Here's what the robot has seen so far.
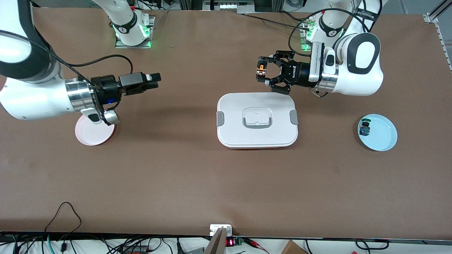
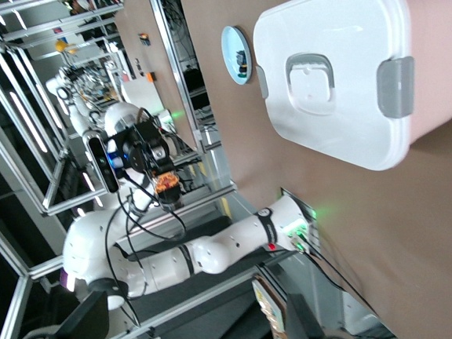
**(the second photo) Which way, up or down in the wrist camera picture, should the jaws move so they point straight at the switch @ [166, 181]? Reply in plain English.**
It has to go up to point at the switch @ [166, 181].

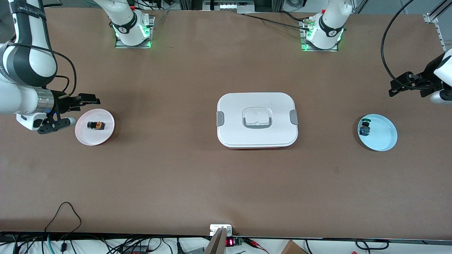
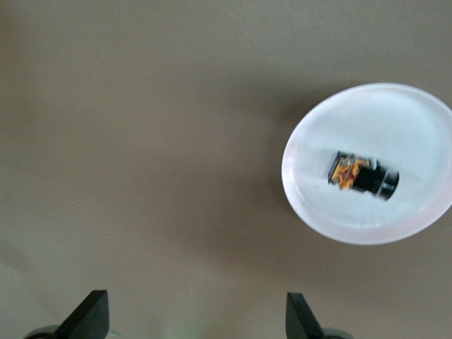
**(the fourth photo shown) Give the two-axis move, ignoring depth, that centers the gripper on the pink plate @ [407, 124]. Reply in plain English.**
20.7 centimeters to the right and 10.9 centimeters up to line up with the pink plate @ [407, 124].

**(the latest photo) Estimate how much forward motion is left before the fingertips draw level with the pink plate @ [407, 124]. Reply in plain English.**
About 16.1 centimeters, forward only.

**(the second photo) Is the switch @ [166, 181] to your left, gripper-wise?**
yep

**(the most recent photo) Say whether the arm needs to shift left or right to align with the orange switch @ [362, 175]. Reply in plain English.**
right

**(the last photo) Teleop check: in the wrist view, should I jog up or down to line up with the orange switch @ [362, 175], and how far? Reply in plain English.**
Estimate: 5.6 centimeters up.

